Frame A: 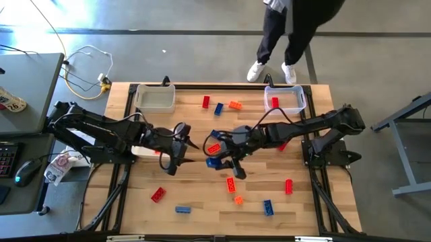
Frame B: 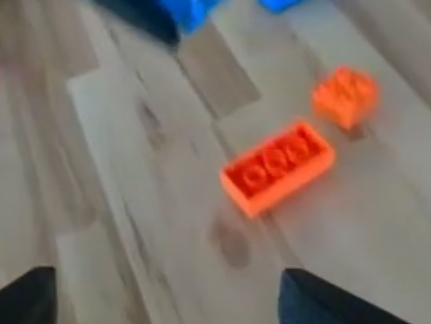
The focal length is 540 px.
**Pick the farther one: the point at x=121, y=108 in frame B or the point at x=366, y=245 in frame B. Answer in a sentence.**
Between the point at x=366, y=245 in frame B and the point at x=121, y=108 in frame B, the one that lies farther from the camera is the point at x=121, y=108 in frame B.

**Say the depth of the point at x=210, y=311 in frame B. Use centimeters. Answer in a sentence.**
The camera's distance to the point at x=210, y=311 in frame B comes out to 32.2 centimeters.

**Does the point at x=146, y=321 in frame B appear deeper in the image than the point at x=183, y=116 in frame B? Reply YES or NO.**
NO

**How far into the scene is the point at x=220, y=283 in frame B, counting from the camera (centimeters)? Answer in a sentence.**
The picture puts the point at x=220, y=283 in frame B at a depth of 33.2 centimeters.

